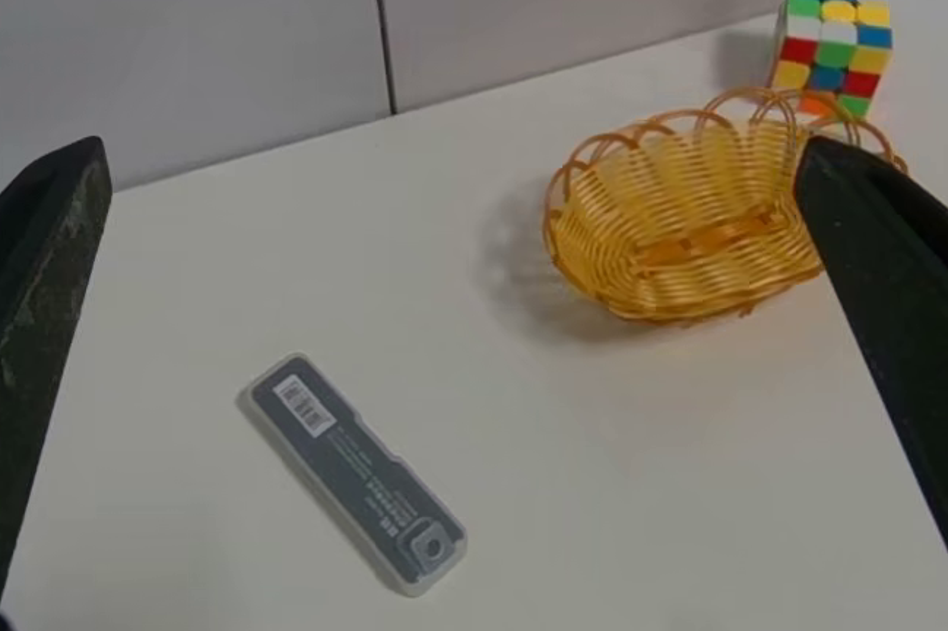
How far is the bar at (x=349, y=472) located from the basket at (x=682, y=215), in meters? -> 0.209 meters
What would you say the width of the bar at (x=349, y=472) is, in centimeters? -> 3.6 centimeters
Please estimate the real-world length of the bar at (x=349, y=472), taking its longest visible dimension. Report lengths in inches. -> 5.0 inches
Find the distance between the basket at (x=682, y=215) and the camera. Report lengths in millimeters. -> 476 millimeters
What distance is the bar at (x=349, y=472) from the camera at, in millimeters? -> 424 millimeters
